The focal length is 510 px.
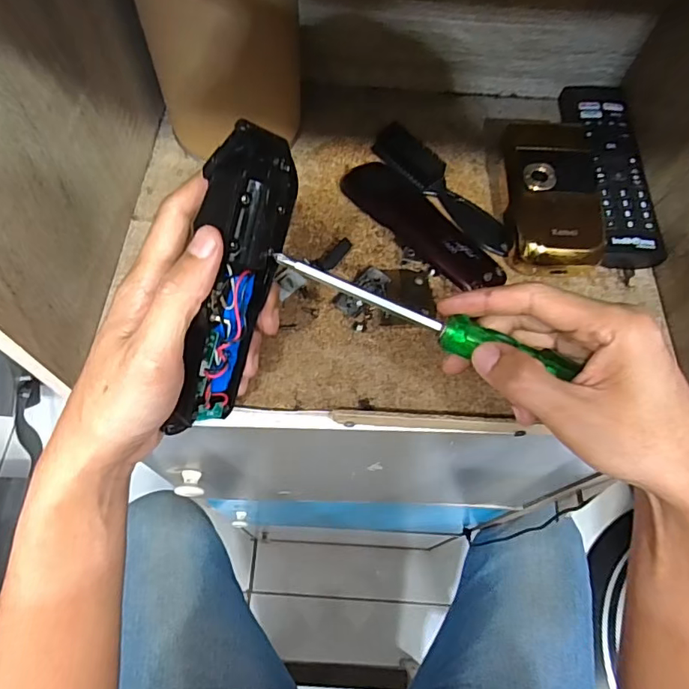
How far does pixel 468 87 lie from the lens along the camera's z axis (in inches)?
17.06

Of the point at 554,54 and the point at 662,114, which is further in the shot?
the point at 554,54

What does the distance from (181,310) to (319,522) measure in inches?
32.84

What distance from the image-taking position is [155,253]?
0.257 meters

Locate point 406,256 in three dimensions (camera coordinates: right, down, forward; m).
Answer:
(0.044, -0.062, 0.357)

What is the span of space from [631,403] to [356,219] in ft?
0.735

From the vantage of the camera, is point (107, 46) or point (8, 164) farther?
point (107, 46)

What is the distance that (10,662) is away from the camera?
264 mm

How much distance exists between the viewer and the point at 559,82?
1.405 feet

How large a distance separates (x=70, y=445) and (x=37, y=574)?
73 millimetres

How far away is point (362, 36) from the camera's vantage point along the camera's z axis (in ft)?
1.310

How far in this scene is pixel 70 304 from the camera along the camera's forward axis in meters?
0.295

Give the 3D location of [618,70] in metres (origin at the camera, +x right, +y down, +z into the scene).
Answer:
(0.222, -0.221, 0.412)

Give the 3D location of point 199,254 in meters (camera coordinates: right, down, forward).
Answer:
(-0.068, -0.042, 0.236)

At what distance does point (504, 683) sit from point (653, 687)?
24.8 cm

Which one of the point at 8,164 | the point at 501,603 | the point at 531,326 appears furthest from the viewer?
the point at 501,603

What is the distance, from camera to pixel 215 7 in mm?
287

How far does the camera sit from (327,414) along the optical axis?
312 mm

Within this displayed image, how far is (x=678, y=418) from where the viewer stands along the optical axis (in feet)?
0.777

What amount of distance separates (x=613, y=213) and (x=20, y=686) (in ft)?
1.511

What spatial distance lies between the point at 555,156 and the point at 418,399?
7.69 inches

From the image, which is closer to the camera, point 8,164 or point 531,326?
point 8,164

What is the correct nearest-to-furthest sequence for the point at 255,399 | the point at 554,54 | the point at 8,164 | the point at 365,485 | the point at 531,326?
the point at 8,164 < the point at 531,326 < the point at 255,399 < the point at 554,54 < the point at 365,485
